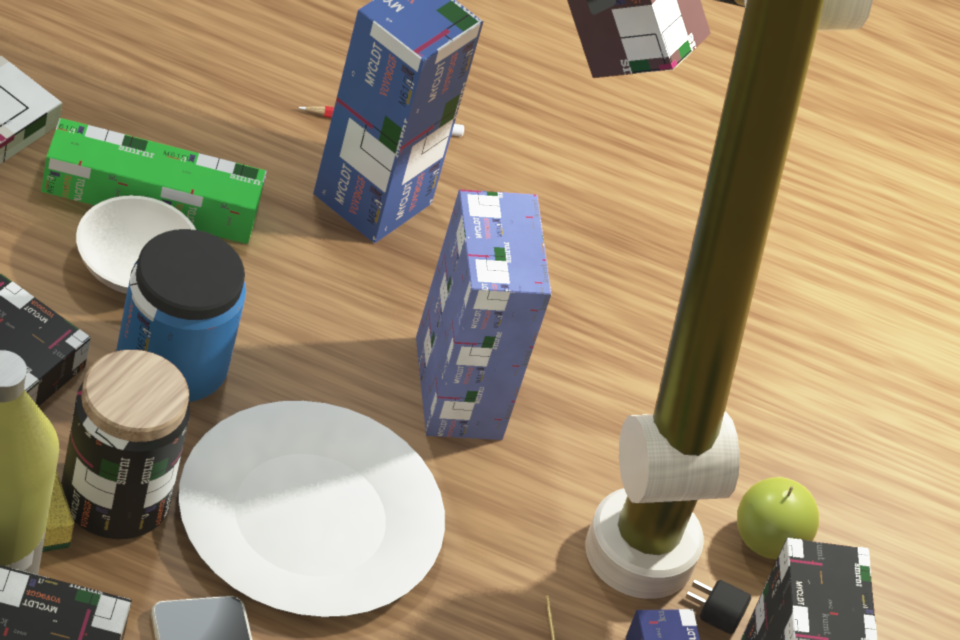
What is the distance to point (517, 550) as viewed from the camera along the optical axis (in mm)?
2464

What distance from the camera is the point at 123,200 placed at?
8.443 feet

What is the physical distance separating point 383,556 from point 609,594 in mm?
174

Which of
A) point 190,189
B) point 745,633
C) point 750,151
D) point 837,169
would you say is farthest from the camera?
point 837,169

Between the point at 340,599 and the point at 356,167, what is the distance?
39.1 cm

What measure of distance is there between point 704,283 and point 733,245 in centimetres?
4.0

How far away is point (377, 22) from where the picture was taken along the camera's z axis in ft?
8.197

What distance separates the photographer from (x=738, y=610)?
243.8cm

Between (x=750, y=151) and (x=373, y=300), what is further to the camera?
(x=373, y=300)

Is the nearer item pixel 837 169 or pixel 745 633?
pixel 745 633

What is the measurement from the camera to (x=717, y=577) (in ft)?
8.158

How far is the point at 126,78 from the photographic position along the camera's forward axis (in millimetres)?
2702

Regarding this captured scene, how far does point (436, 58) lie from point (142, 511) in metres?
0.419

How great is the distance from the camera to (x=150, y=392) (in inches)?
91.43

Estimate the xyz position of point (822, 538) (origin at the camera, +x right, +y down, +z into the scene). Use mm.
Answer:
(265, 169, 2533)

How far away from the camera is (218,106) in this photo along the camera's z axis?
8.867 ft

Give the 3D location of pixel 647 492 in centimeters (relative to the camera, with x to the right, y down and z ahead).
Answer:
(12.1, 12.5, 236.3)
